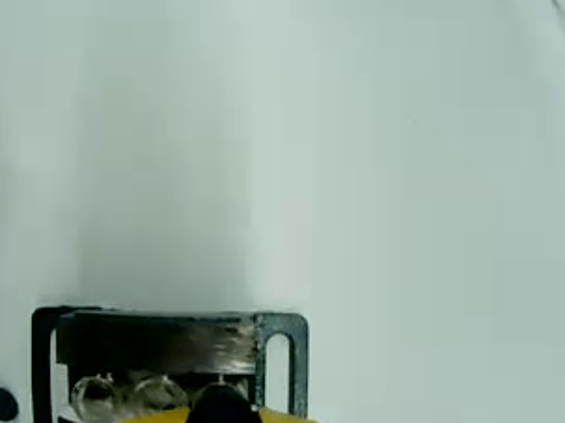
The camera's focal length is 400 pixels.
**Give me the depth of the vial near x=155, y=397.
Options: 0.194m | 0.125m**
0.125m

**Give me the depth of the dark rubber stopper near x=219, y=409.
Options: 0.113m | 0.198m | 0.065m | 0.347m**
0.113m

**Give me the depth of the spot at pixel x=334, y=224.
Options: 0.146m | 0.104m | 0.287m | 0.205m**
0.205m

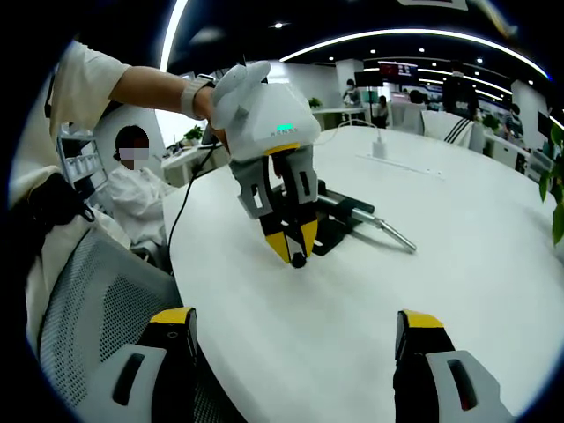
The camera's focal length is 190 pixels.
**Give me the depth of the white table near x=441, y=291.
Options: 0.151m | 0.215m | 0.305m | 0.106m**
0.151m

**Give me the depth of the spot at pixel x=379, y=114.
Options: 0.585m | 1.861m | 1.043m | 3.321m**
3.321m

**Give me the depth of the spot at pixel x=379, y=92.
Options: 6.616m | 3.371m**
3.371m

